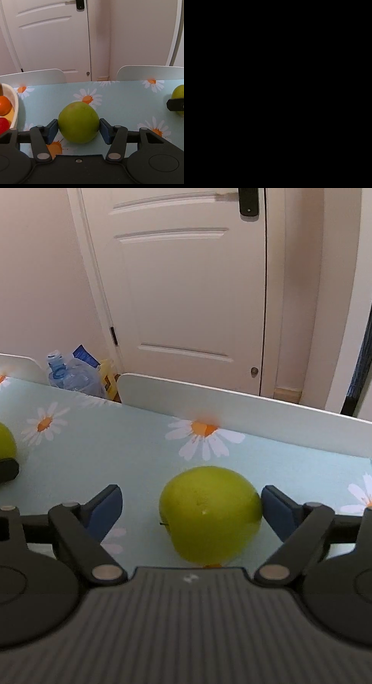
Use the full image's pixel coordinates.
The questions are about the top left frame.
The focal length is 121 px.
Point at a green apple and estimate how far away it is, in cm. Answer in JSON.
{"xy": [78, 122], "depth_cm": 12.7}
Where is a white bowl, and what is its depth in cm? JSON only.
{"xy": [14, 102], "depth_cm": 18.3}
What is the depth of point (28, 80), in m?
0.240
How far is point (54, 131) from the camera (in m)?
0.126
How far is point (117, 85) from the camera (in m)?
0.228
